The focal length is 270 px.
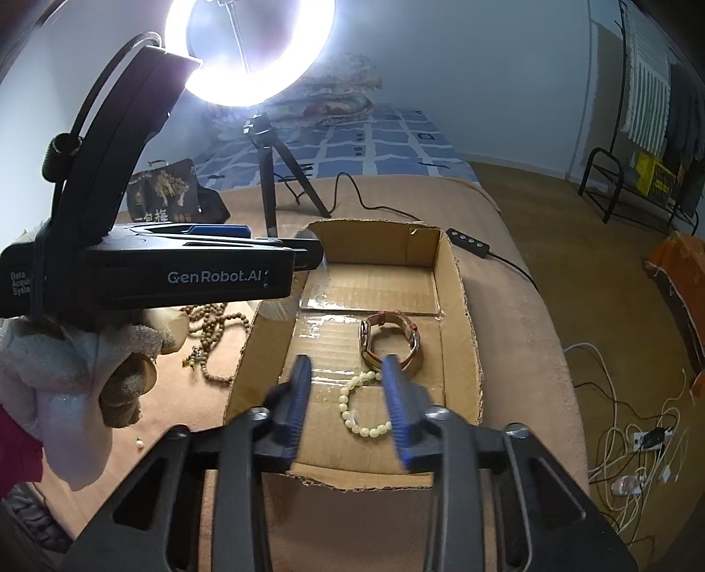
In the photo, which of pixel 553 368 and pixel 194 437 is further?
pixel 553 368

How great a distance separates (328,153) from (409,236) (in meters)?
0.542

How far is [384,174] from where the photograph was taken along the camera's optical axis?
0.563m

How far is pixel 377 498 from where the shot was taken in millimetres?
169

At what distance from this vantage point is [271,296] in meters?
0.100

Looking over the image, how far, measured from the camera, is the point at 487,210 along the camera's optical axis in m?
0.437

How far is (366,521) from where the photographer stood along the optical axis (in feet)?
0.511

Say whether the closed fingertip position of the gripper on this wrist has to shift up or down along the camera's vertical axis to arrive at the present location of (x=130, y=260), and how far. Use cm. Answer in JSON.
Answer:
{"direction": "up", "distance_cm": 4.6}

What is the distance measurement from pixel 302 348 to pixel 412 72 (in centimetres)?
154.2

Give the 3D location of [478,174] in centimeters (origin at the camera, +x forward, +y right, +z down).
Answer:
(128.6, 73.4, -65.7)

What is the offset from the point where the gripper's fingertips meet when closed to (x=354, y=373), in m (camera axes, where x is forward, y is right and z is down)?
(0.113, 0.006, 0.038)

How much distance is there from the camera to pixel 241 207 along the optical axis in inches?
19.40

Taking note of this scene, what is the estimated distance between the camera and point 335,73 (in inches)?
30.30

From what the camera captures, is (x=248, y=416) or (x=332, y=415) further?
(x=332, y=415)

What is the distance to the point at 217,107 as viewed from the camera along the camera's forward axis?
33.36 inches

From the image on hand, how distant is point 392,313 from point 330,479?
16.4 cm

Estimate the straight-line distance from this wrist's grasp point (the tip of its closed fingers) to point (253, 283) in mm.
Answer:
64

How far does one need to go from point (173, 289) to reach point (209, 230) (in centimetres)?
11.7

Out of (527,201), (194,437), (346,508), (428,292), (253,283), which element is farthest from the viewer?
(527,201)

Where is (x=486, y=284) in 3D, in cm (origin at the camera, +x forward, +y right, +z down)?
(31.2, 17.7, -0.9)

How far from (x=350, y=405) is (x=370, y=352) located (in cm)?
5.1

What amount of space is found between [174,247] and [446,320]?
24.2cm

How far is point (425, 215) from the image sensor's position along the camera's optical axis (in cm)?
42.4

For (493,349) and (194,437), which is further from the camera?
(493,349)

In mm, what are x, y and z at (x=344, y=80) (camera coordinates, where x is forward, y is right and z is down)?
(793, -10, -798)

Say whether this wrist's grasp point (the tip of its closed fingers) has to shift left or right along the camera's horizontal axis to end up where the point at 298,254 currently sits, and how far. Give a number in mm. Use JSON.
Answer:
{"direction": "left", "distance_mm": 27}

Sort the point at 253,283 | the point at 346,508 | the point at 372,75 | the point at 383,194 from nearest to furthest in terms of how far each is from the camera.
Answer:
the point at 253,283, the point at 346,508, the point at 383,194, the point at 372,75
